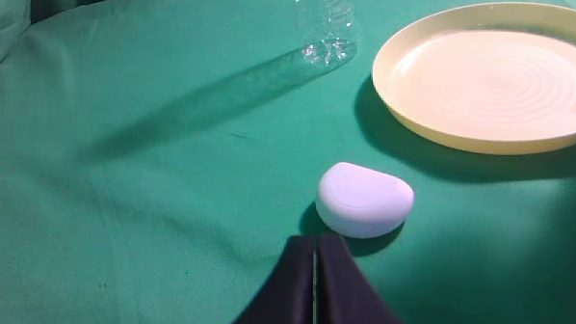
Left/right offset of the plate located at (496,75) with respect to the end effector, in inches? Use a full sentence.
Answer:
Compared with the fingertips, the plate located at (496,75) sits off to the side by 6 inches right.
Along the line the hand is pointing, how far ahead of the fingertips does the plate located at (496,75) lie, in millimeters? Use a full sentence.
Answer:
Projected onto the approach axis, the distance from the fingertips to the plate located at (496,75) comes to 259 millimeters.
